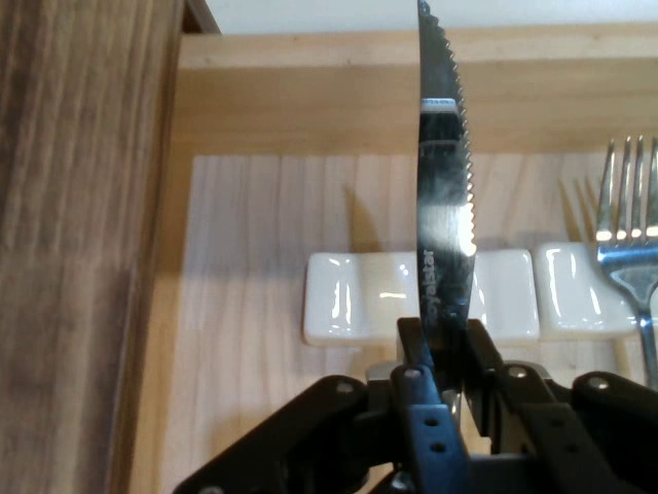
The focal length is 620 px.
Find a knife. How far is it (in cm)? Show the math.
Position in the image: (444, 208)
Endpoints: (416, 206), (472, 206)
Size in the image = 472 - 416 = 56 px
Real size ≈ 1.5 cm
Distance = focal length · real size / size in the image = 620 · 1.5 / 56 = 16.6 cm
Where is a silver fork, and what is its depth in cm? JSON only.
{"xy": [627, 231], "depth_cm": 27.1}
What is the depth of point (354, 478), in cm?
13.3
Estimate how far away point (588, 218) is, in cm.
30.4
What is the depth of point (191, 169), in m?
0.335
